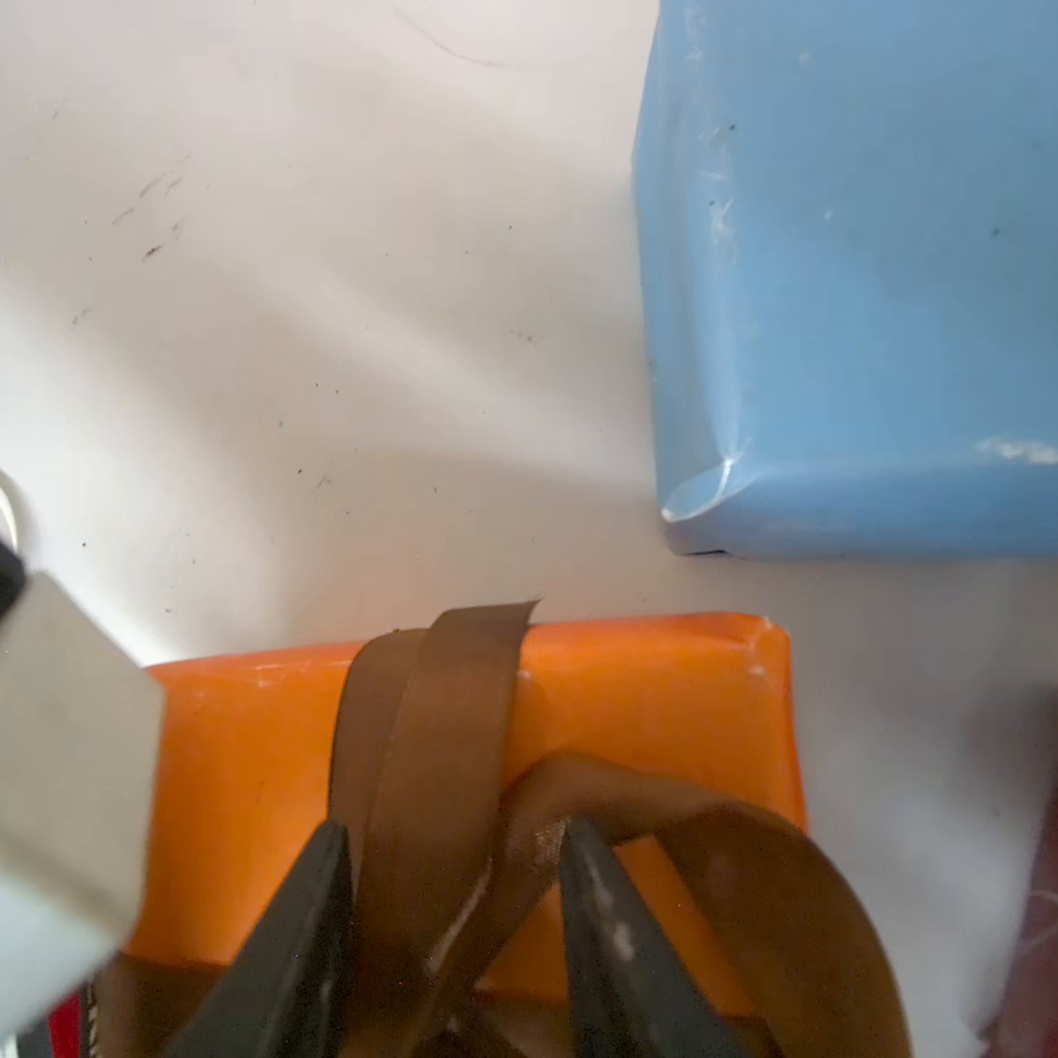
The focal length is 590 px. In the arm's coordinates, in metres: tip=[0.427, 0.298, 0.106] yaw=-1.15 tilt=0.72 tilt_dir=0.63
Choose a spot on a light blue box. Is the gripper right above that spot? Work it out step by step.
Light blue box: pixel (961, 275)
Going straight down, the gripper lands at: (449, 855)
Gap right in the picture ≈ 0.097 m
Gap up in the picture ≈ 0.097 m
Picture right, in the arm's axes = (cos(yaw), sin(yaw)) = (cos(-1.15), sin(-1.15)) = (0.408, -0.913)
Picture up, in the arm's axes = (-sin(yaw), cos(yaw)) = (0.913, 0.408)
Move = gap right × picture right + gap up × picture up = 0.097 × (0.408, -0.913) + 0.097 × (0.913, 0.408) = (0.128, -0.049) m
Goal = tip + move = (0.427, 0.298) + (0.128, -0.049) = (0.555, 0.249) m
Length of the move = √(0.128² + (-0.049)²) = 0.137 m
Lined up (within 0.02 m)? 0.137 ≥ 0.02, so no
